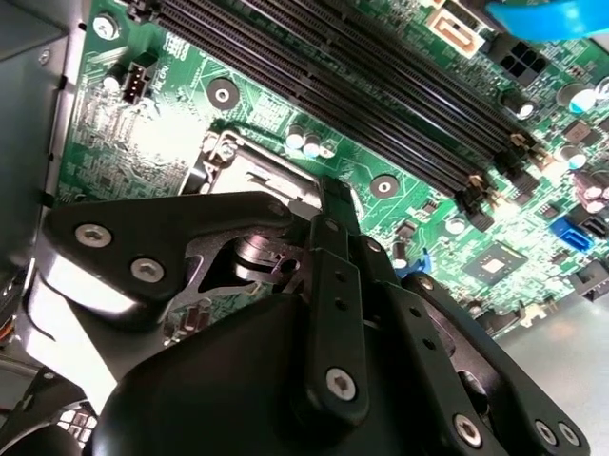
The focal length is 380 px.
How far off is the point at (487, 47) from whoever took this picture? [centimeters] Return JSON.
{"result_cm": 12.1}
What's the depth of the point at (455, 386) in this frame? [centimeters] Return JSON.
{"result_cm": 7.5}
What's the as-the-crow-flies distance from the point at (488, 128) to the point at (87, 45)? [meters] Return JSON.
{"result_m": 0.143}
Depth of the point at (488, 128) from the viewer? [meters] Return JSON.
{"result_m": 0.136}
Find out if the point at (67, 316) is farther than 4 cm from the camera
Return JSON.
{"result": true}
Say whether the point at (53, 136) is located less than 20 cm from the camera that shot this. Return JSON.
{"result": true}
